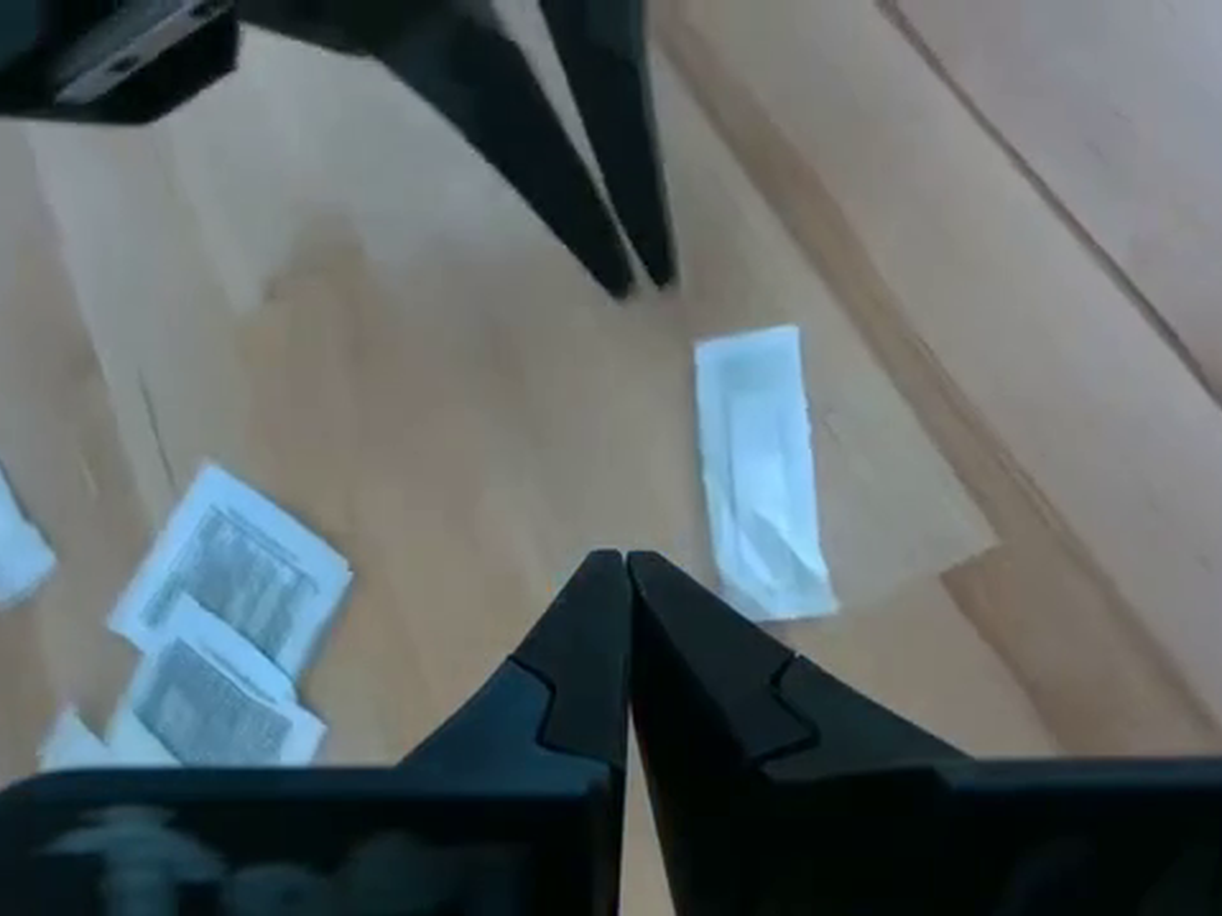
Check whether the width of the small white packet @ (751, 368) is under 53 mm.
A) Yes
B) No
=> A
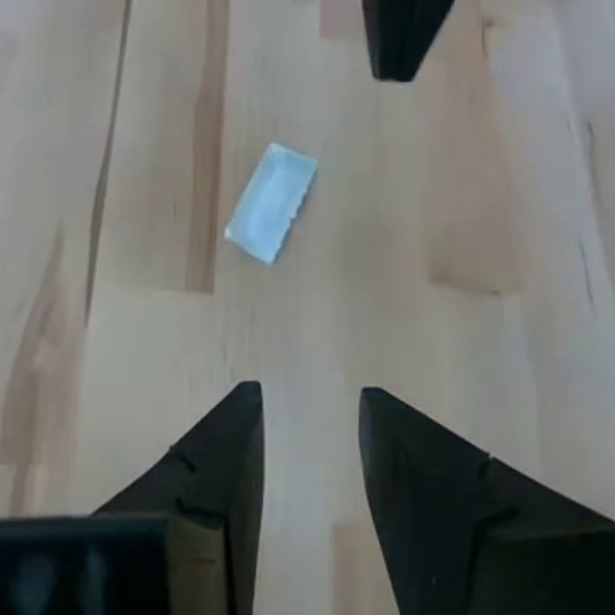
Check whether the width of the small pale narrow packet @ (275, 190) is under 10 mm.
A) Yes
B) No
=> B
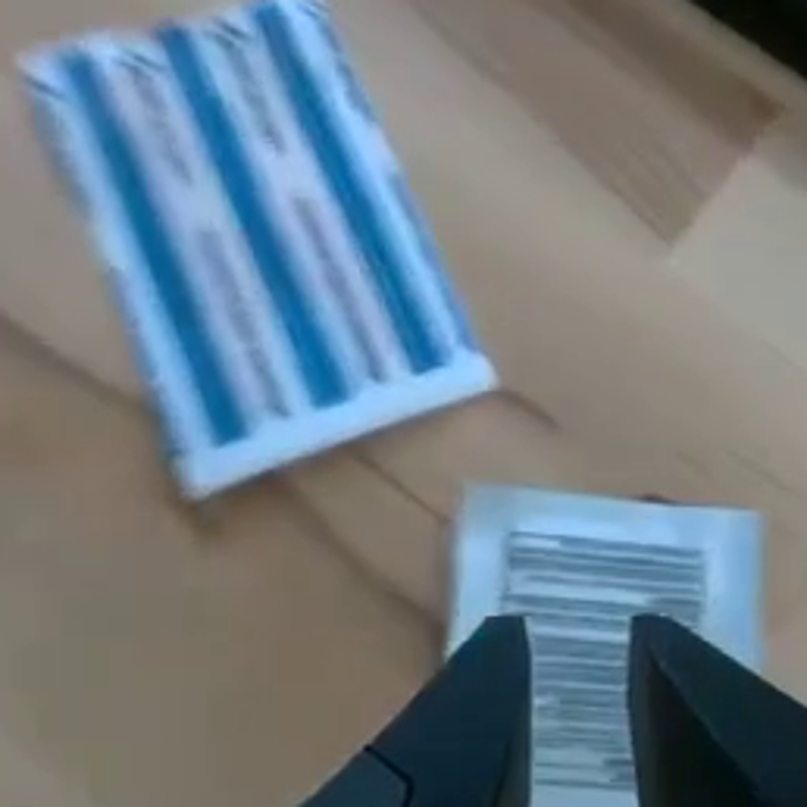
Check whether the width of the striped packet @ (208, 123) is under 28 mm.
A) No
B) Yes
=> A
